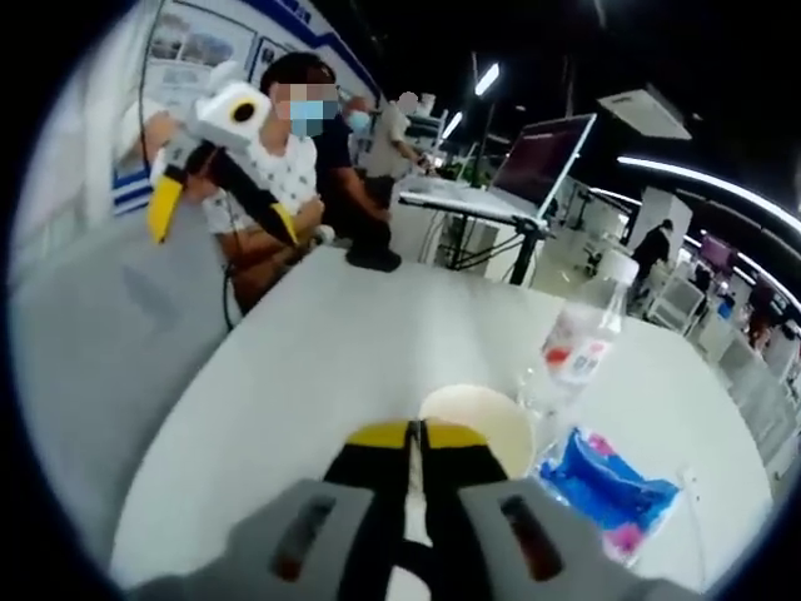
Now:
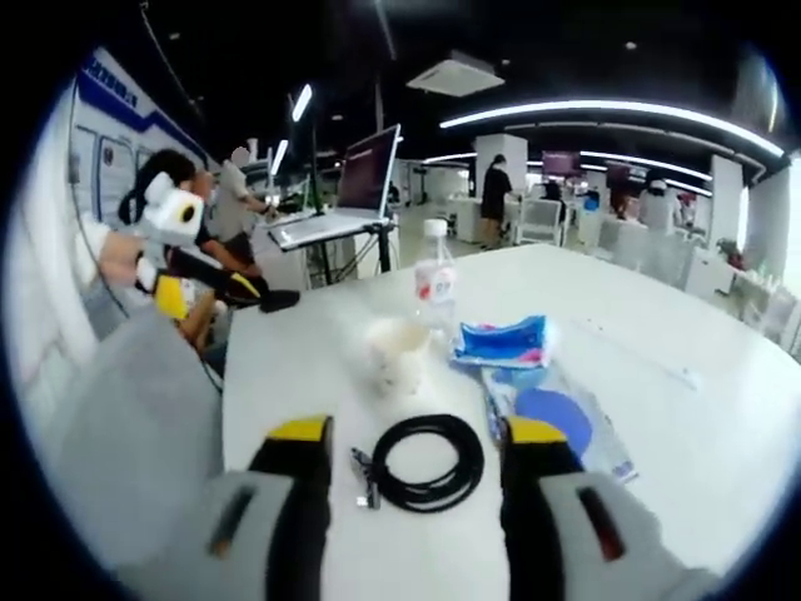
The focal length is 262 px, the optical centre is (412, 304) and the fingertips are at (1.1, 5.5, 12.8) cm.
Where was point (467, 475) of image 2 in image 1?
out of view
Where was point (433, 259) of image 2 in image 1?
[591, 312]
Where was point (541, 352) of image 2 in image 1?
[639, 539]
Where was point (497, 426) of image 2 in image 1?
out of view
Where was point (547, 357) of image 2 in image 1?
[640, 551]
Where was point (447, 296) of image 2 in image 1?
[583, 378]
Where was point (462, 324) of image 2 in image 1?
[575, 431]
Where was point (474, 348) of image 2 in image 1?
[568, 476]
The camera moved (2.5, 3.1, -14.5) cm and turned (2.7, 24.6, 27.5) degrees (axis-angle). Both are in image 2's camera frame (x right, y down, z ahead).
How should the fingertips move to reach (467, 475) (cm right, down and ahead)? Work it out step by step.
Match in image 1: out of view, so can't triangulate
Depth by eye ≈ 18.6 cm
Right of the camera ≈ 4.7 cm
Down from the camera ≈ 14.6 cm
Offset = (right, down, depth) - fingertips = (4.7, 14.6, 18.6) - (1.1, 5.5, 12.8) = (3.6, 9.1, 5.8) cm
Between the fingers? no
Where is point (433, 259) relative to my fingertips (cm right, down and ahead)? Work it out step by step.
Match in image 1: (591, 312)
Lens distortion: too large to triangulate
Depth by eye ≈ 36.2 cm
Right of the camera = (x - centre x) · depth / focal length = (433 - 412) · 36.2 / 262 = 2.9 cm
Down from the camera = (y - centre y) · depth / focal length = (259 - 304) · 36.2 / 262 = -6.2 cm
Offset = (right, down, depth) - fingertips = (2.9, -6.2, 36.2) - (1.1, 5.5, 12.8) = (1.8, -11.7, 23.4) cm
Between the fingers? no
